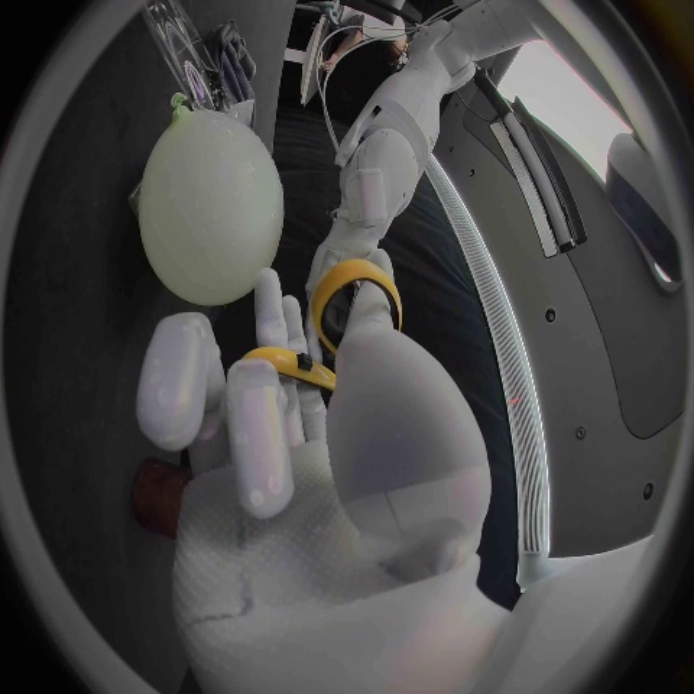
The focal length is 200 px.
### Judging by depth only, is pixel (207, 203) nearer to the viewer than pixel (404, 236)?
yes

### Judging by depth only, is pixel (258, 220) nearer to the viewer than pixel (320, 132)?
yes

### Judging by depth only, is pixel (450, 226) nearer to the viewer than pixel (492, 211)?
no

